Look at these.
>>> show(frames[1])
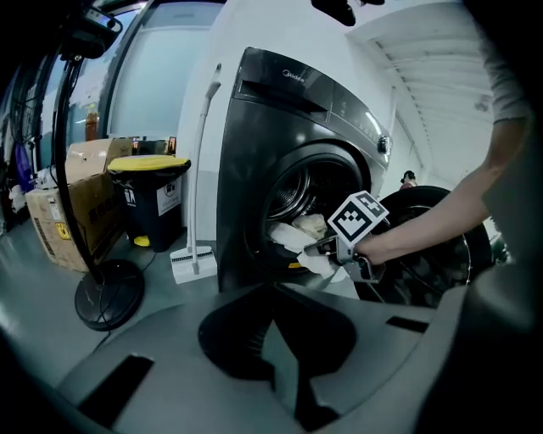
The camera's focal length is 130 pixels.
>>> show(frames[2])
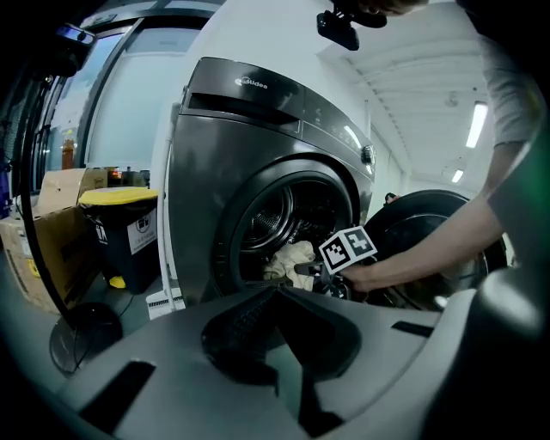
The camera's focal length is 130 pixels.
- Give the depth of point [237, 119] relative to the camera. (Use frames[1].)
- approx. 0.192 m
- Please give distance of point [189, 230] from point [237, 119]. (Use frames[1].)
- approx. 0.547 m
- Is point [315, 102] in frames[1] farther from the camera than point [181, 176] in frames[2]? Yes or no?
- yes
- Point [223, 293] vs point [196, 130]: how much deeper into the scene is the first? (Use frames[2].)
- approx. 0.102 m
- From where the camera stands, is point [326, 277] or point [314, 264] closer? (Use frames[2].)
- point [326, 277]
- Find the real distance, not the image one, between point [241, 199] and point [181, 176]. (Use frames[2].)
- approx. 0.100 m
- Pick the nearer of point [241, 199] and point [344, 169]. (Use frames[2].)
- point [241, 199]
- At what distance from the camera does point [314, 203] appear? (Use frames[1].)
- approx. 0.793 m
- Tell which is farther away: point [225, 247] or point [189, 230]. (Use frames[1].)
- point [189, 230]
